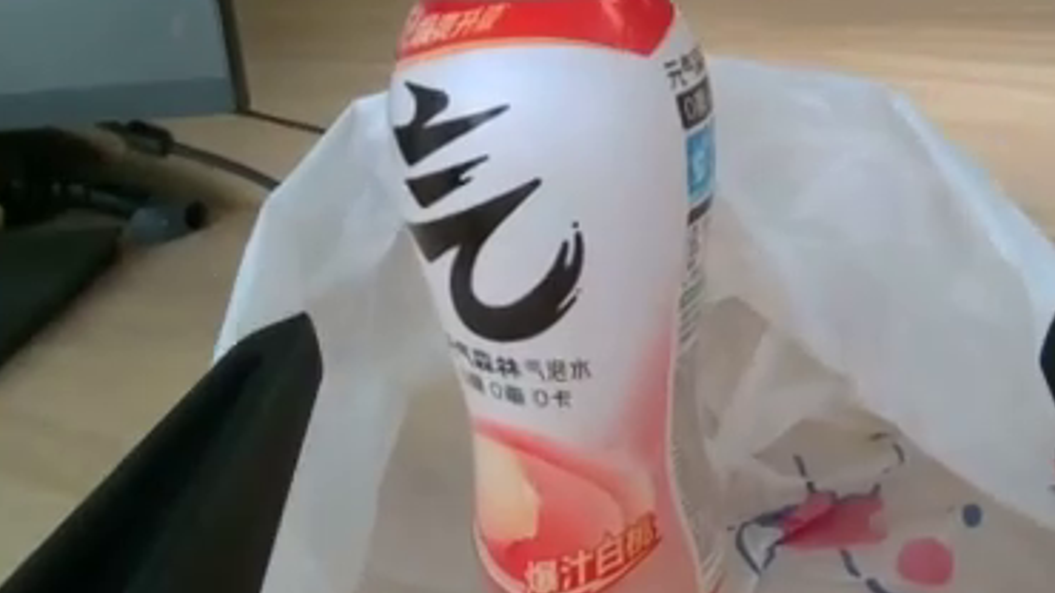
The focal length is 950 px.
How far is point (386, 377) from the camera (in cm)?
29.4
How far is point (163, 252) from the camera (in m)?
0.536
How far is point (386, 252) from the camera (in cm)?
28.1
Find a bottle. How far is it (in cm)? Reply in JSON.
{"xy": [551, 95], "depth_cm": 16.2}
